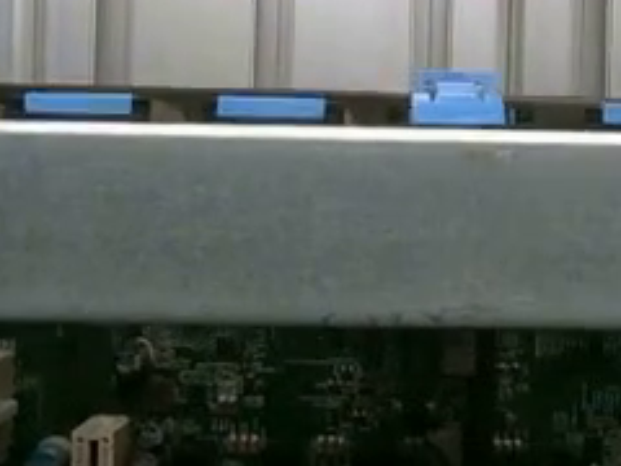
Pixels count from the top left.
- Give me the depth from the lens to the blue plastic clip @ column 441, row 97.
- 119 mm.
